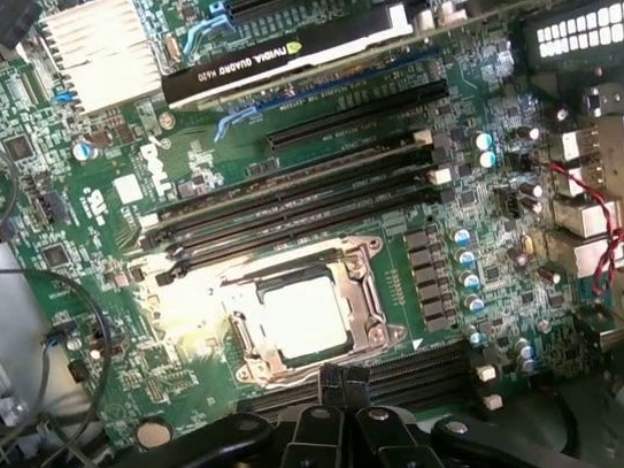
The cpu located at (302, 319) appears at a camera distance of 9.9 in.
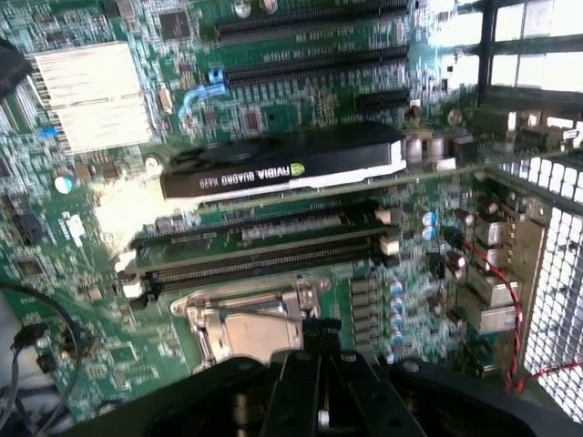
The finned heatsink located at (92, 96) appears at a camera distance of 6.5 in.
